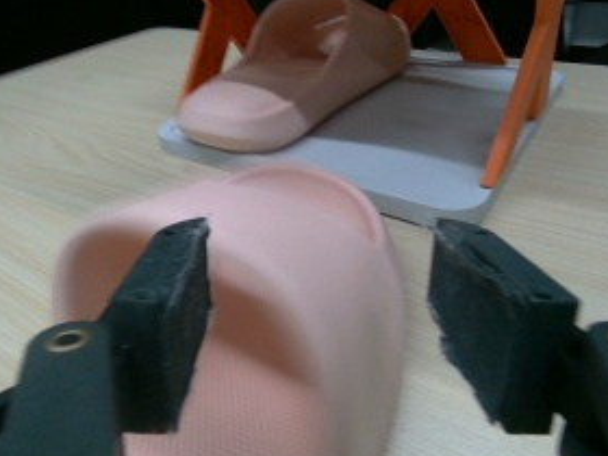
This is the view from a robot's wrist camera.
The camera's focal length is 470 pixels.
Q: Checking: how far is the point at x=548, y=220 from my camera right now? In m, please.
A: 0.255 m.
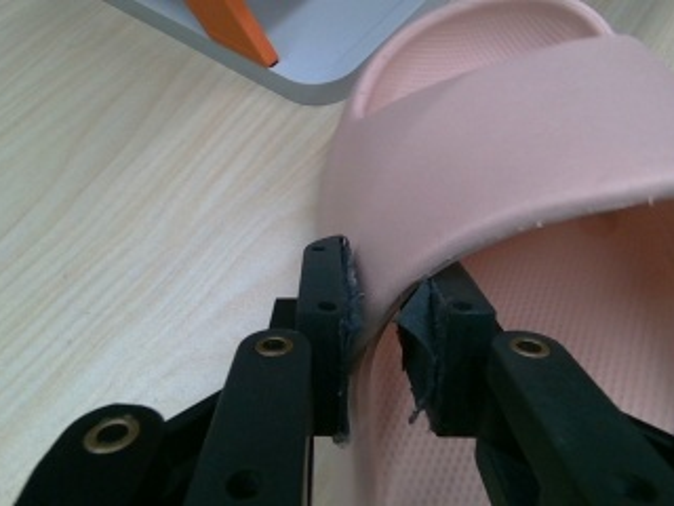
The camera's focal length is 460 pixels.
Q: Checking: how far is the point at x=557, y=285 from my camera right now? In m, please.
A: 0.146 m.
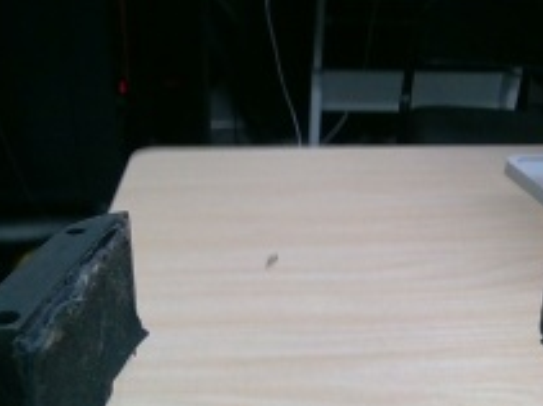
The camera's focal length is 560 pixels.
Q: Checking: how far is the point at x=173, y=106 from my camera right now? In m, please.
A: 2.092 m.
